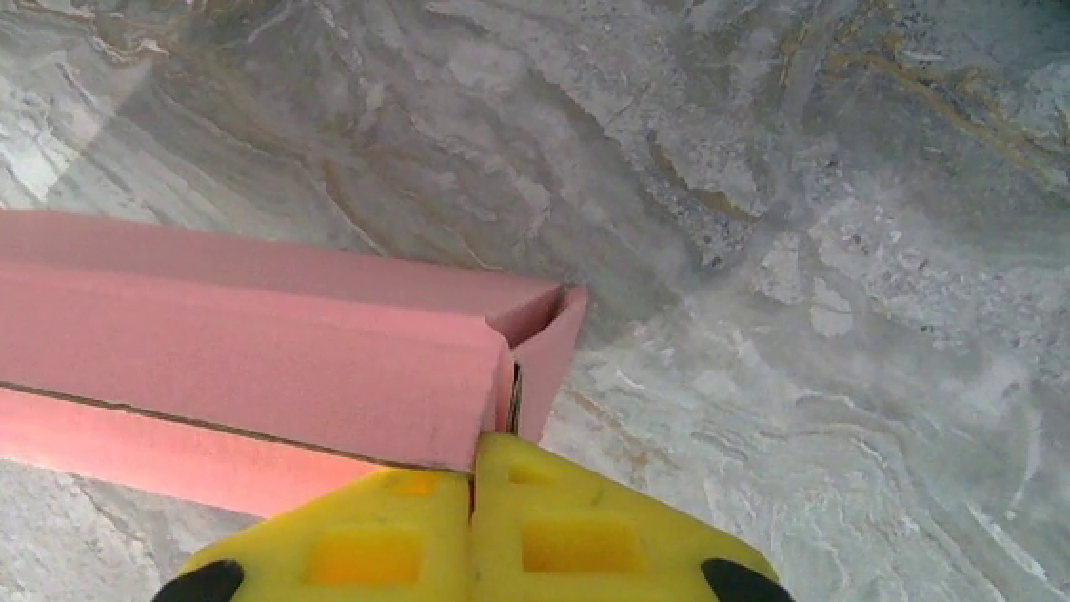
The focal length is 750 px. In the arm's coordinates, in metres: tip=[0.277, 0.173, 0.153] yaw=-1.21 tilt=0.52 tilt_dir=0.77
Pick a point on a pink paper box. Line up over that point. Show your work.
Pink paper box: at (204, 368)
Where the gripper would land: (572, 328)
Error right in the picture: about -0.034 m
Error up in the picture: about 0.014 m (measured parallel to the ground, though from here the point appears below the landing spot)
Picture right, in the arm's axes = (cos(yaw), sin(yaw)) = (cos(-1.21), sin(-1.21)) = (0.353, -0.936)
Picture up, in the arm's axes = (-sin(yaw), cos(yaw)) = (0.936, 0.353)
Move = error right * picture right + error up * picture up = -0.034 * (0.353, -0.936) + 0.014 * (0.936, 0.353) = (0.001, 0.037) m
New position = tip + move = (0.277, 0.173) + (0.001, 0.037) = (0.278, 0.210) m
Distance to move = sqrt(0.001^2 + 0.037^2) = 0.037 m
Lined up to begin with (within 0.02 m)? 0.037 >= 0.02, so no
